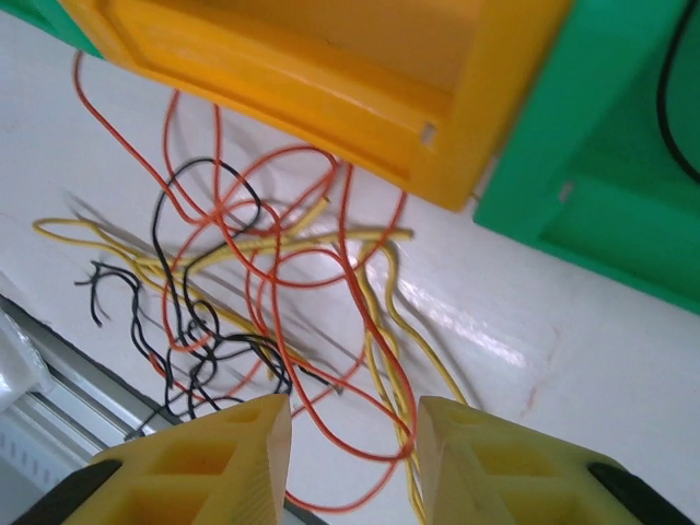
Query: How far are the gripper fingertips from the yellow bin located at (x=409, y=88) (metres)?
Result: 0.076
